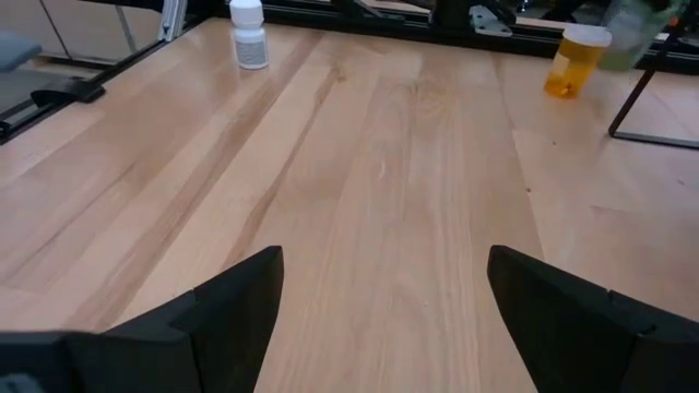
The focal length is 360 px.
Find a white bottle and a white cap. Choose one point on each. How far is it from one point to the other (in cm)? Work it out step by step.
White bottle: pixel (246, 34), depth ≈ 37.9 cm
White cap: pixel (591, 36), depth ≈ 35.9 cm
Offset across the image ≈ 35.8 cm
Depth offset = 37.9 - 35.9 = 2.0 cm
Distance = sqrt(offset across the image^2 + depth offset^2) = sqrt(35.8^2 + 2.0^2) = 35.9 cm
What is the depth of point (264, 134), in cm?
31.2
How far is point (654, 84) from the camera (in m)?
0.44
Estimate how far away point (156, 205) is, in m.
0.24
